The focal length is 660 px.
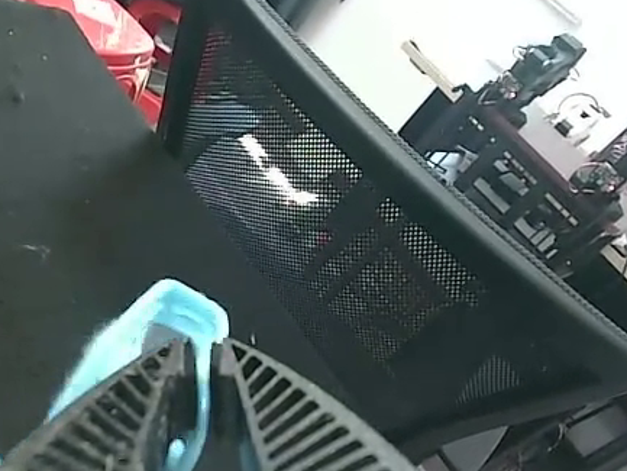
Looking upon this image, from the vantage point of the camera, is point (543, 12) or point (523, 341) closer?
point (523, 341)

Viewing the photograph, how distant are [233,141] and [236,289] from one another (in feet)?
0.452

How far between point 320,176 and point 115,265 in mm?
184

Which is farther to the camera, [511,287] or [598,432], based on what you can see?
[598,432]

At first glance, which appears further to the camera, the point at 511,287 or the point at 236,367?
the point at 511,287

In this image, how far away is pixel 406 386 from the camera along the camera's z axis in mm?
576

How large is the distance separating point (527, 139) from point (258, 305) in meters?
0.890

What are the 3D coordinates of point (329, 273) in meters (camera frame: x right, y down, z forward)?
(0.014, 0.033, 0.584)

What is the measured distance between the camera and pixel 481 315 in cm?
51.1

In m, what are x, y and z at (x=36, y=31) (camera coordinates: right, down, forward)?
(-0.282, -0.209, 0.650)

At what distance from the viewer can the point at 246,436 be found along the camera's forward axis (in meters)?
0.105

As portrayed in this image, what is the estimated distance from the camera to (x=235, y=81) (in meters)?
0.572

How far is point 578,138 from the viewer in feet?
4.870

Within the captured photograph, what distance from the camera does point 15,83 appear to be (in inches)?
22.63

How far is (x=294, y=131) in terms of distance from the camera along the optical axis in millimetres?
551

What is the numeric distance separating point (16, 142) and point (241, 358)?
471 mm

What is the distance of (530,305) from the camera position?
1.583 ft
